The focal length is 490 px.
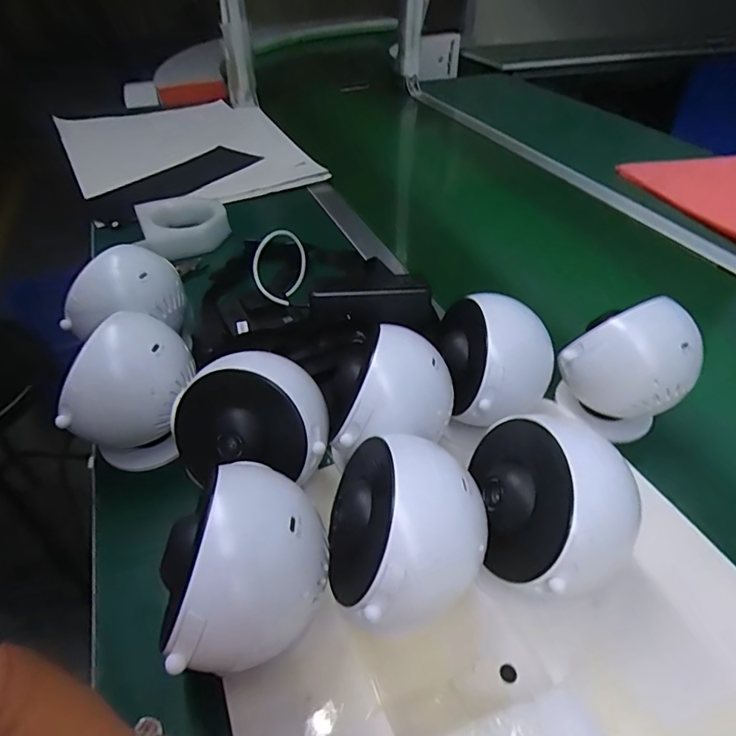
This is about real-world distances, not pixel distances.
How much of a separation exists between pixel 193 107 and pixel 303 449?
1.220 m

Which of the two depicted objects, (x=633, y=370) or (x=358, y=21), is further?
(x=358, y=21)

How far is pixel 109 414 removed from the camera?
0.361m

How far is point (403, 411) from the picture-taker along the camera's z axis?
1.134 ft

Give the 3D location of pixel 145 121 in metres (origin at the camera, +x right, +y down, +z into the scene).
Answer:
(-0.566, -0.626, 1.245)

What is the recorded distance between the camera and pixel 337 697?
0.293m

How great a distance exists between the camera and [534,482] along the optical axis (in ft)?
0.940

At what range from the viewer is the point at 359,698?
0.293m

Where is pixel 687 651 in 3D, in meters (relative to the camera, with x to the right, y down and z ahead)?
(0.201, 0.178, 0.308)

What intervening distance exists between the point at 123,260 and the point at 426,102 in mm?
1254

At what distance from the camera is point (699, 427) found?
1.129m

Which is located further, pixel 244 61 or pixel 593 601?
pixel 244 61

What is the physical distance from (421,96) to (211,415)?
1349 millimetres

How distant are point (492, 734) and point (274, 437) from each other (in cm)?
20.6

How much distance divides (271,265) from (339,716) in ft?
1.713

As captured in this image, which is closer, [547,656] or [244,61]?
[547,656]

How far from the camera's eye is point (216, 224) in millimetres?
719

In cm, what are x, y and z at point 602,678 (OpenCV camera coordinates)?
(14.2, 18.8, 29.7)

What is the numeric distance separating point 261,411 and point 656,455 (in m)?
1.166

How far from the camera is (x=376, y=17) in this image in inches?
91.54

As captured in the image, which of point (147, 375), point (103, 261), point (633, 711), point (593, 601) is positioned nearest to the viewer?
point (633, 711)

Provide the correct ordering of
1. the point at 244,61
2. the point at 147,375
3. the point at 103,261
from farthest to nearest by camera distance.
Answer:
the point at 244,61 → the point at 103,261 → the point at 147,375

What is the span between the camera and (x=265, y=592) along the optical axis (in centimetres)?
25.2
